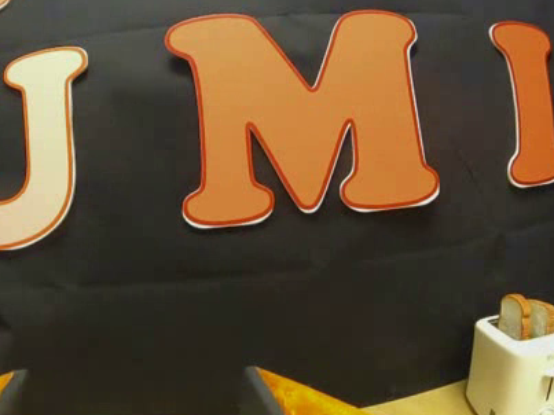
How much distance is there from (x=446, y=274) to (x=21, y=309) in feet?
2.09

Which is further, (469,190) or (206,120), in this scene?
(469,190)

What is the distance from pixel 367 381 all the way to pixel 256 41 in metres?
0.60

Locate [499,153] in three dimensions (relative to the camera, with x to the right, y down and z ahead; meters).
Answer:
(0.370, -0.090, 0.646)

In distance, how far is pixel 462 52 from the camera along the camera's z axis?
618mm

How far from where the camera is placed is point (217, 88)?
548 mm

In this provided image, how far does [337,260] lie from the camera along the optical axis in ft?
1.99

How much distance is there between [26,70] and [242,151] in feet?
1.11

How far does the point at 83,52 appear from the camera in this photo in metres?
0.54

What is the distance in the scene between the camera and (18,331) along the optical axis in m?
0.55

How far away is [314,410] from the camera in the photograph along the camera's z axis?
4.92 inches

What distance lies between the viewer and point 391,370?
664 millimetres

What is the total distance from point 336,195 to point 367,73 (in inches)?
7.46

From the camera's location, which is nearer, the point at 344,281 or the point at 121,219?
the point at 121,219

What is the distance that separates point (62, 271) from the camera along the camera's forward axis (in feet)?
1.79

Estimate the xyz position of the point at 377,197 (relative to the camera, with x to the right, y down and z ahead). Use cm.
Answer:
(13.7, -1.4, 58.7)

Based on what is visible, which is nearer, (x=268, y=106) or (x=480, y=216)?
(x=268, y=106)
